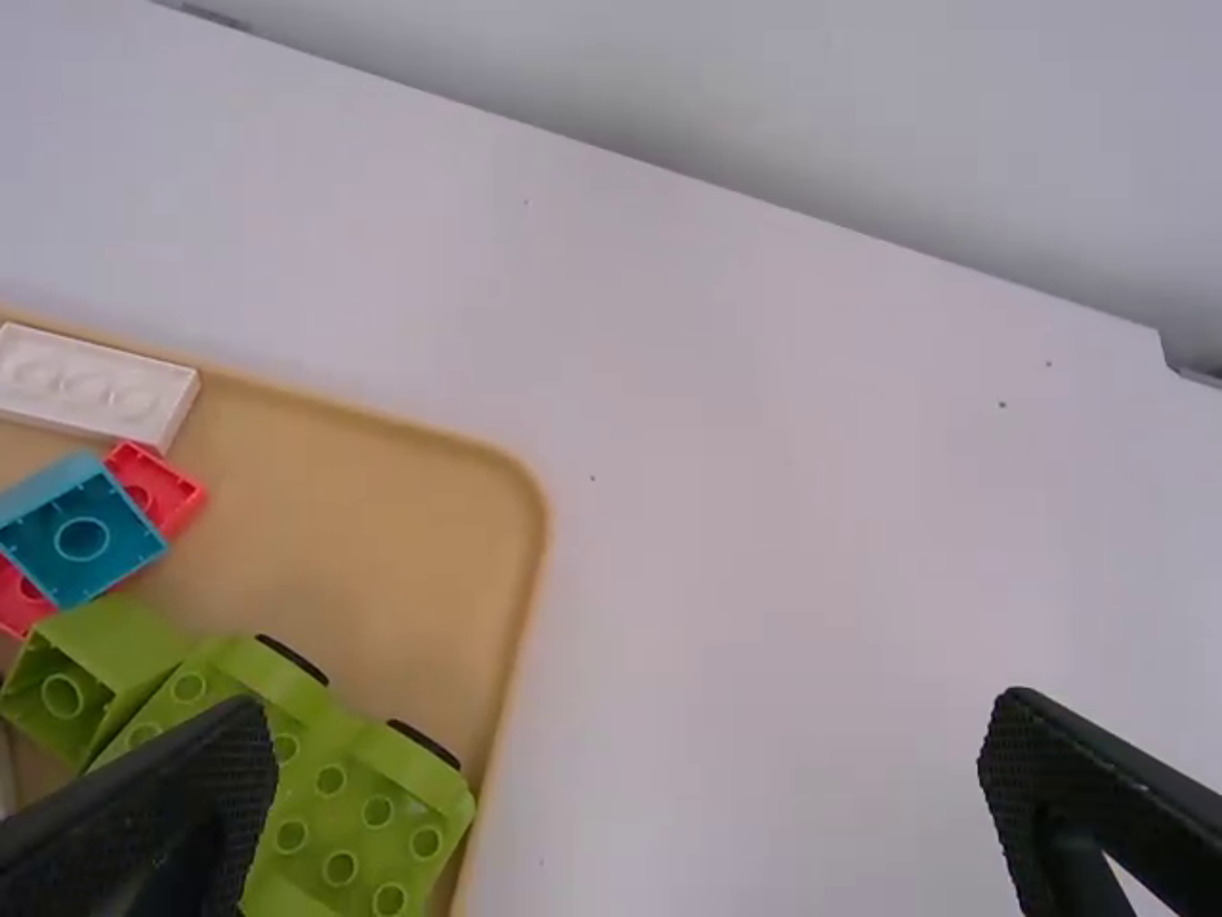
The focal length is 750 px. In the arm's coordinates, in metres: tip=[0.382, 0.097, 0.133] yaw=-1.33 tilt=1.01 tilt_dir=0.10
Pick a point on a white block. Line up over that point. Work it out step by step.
White block: pixel (62, 383)
Where the gripper would land: (518, 840)
Offset right in the image ~ -0.166 m
Offset up in the image ~ 0.136 m
Image right, in the arm's axes = (cos(yaw), sin(yaw)) = (cos(-1.33), sin(-1.33)) = (0.238, -0.971)
Image up, in the arm's axes = (-sin(yaw), cos(yaw)) = (0.971, 0.238)
Move = offset right * image right + offset up * image up = -0.166 * (0.238, -0.971) + 0.136 * (0.971, 0.238) = (0.093, 0.194) m
New position = tip + move = (0.382, 0.097) + (0.093, 0.194) = (0.475, 0.291) m
Length of the move = sqrt(0.093**2 + 0.194**2) = 0.215 m
Lined up to begin with (within 0.02 m)? 0.215 >= 0.02, so no
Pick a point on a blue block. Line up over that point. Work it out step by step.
Blue block: pixel (73, 530)
Where the gripper would land: (518, 840)
Offset right in the image ~ -0.136 m
Offset up in the image ~ 0.075 m
Image right, in the arm's axes = (cos(yaw), sin(yaw)) = (cos(-1.33), sin(-1.33)) = (0.238, -0.971)
Image up, in the arm's axes = (-sin(yaw), cos(yaw)) = (0.971, 0.238)
Move = offset right * image right + offset up * image up = -0.136 * (0.238, -0.971) + 0.075 * (0.971, 0.238) = (0.040, 0.150) m
New position = tip + move = (0.382, 0.097) + (0.040, 0.150) = (0.422, 0.247) m
Length of the move = sqrt(0.040**2 + 0.150**2) = 0.155 m
Lined up to begin with (within 0.02 m)? 0.155 >= 0.02, so no
